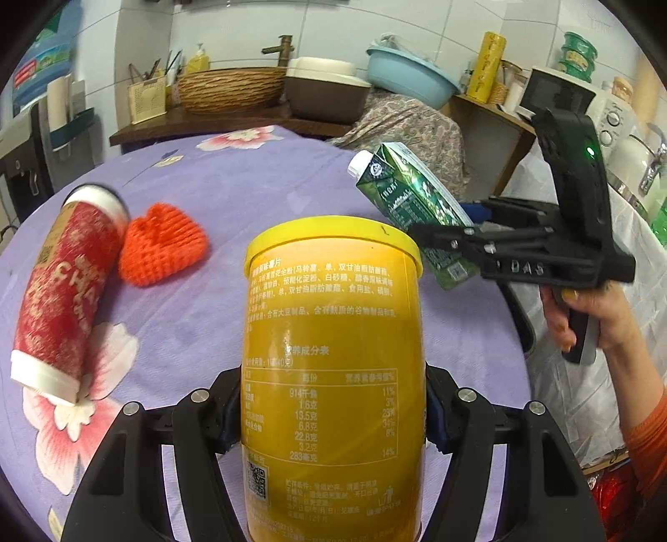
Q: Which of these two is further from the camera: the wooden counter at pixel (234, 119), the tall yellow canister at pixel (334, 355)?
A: the wooden counter
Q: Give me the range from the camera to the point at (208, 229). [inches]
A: roughly 9.1 inches
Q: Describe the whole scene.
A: A round table with a purple floral cloth holds a red patterned cup lying on its side and an orange knitted item, while black gripper jaws hold a yellow canister in front. On the right, a person's hand holds another black gripper that is grasping a green carton. Behind the table are a wicker basket, a blue basin and other household items against a white tiled wall.
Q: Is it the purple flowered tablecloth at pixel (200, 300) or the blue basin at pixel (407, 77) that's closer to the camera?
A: the purple flowered tablecloth
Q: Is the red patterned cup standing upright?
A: No, it is tipped over.
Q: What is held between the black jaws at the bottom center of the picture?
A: It is a yellow canister with white printed text and a yellow lid.
